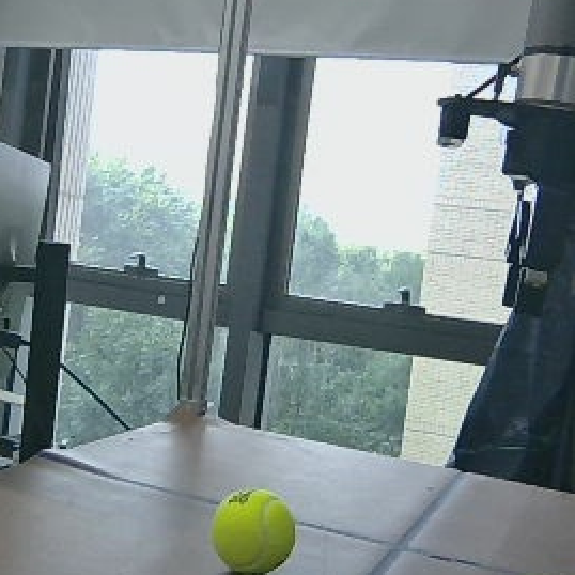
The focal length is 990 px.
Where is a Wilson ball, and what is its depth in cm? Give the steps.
Location: (255, 524)
Edge pixels: (253, 490), (253, 573)
Apparent size = 573 - 490 = 83 px
True size ≈ 6.3 cm
Distance from the camera = focal length · true size / apparent size = 990 · 6.3 / 83 = 75.1 cm
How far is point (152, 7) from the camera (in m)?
2.764
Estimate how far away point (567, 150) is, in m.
0.808
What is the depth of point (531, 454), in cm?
227.8
